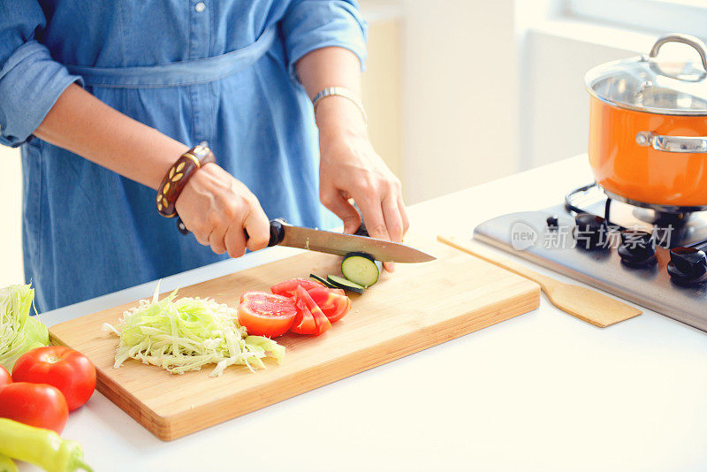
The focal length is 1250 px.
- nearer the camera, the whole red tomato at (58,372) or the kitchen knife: The whole red tomato.
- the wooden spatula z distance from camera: 4.6 ft.
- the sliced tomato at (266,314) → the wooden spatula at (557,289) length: 1.1 ft.
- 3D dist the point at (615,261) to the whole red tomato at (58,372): 2.1 ft.
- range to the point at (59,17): 4.7 ft.
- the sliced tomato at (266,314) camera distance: 4.2 ft.
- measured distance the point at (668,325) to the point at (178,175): 1.8 ft.
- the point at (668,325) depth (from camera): 4.4 ft.
